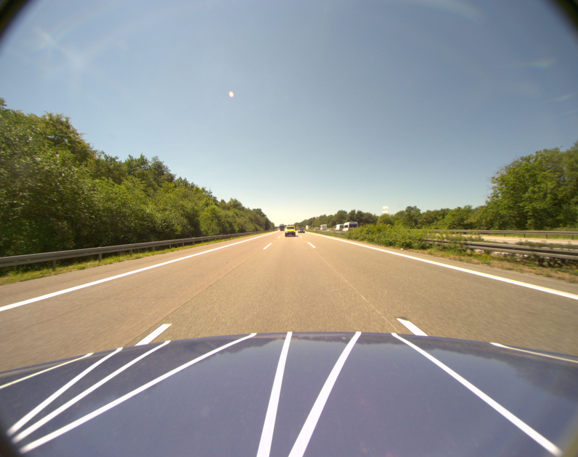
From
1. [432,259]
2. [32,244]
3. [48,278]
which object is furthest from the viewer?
[32,244]

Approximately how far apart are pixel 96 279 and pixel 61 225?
42.6ft

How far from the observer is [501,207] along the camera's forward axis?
30.5 m

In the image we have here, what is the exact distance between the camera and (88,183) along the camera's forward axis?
13.5 m

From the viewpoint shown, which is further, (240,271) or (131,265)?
(131,265)

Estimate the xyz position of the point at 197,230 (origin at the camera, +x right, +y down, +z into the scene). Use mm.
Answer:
(-13940, 27, 30469)

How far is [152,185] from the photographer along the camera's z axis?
37.8 m

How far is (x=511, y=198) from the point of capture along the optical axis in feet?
98.9

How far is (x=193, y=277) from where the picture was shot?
716cm

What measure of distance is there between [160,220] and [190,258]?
12.9 meters

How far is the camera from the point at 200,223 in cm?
3095

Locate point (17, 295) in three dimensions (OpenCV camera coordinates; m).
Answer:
(-7.49, 1.78, 5.57)

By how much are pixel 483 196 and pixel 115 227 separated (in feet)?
192

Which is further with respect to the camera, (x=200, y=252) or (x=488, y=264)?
(x=200, y=252)

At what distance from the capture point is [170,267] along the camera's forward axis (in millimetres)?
9072

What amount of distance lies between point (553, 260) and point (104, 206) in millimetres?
26894

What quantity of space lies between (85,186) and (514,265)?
1017 inches

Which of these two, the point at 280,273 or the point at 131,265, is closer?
the point at 280,273

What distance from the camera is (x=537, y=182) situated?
29.2 meters

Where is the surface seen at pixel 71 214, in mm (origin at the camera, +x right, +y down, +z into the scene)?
(-15897, -1159, 14758)

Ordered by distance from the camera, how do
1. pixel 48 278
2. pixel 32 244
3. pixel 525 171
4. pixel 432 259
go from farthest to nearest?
pixel 525 171, pixel 32 244, pixel 432 259, pixel 48 278

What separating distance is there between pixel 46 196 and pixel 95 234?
6.06 meters

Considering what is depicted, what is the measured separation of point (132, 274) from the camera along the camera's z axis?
777 cm
